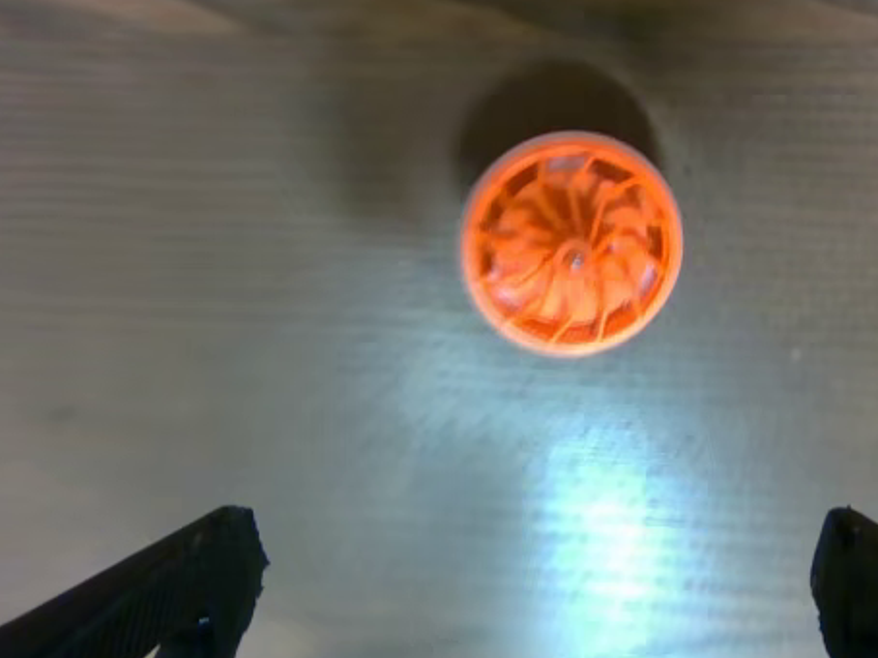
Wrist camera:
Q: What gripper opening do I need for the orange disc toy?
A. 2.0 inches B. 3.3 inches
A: A. 2.0 inches
